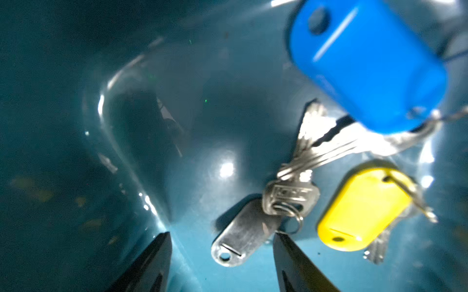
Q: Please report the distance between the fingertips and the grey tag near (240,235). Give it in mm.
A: 8 millimeters.
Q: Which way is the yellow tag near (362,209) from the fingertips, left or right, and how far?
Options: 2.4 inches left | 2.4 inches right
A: 2.4 inches right
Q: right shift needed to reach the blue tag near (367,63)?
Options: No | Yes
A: Yes
